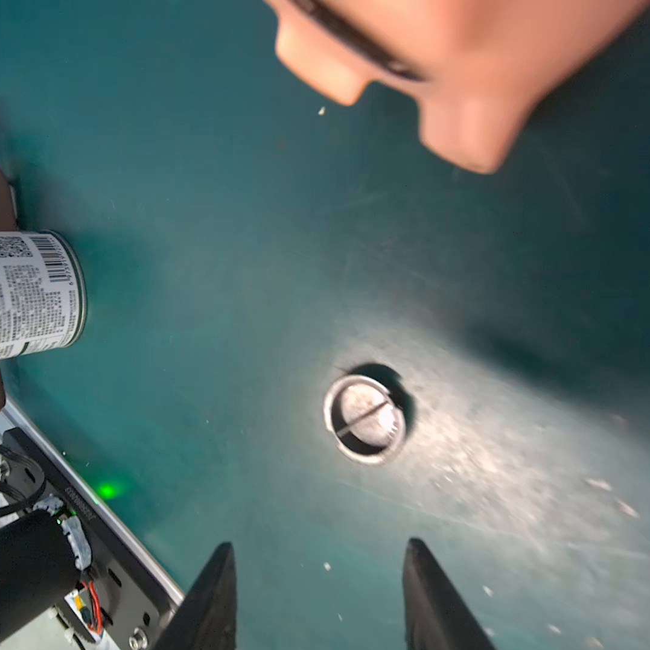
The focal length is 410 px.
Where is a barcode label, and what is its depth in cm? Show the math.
Location: (54, 260)
Opposite edges: (43, 236), (63, 281)
Size in pixels = √((63 − 43)² + (281 − 236)²) = 49 px
Real size ≈ 2.9 cm
Depth = focal length × real size ÷ size in pixels = 410 × 2.9 ÷ 49 = 24.3 cm
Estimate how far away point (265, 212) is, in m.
0.179
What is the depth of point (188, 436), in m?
0.230
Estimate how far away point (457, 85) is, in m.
0.091
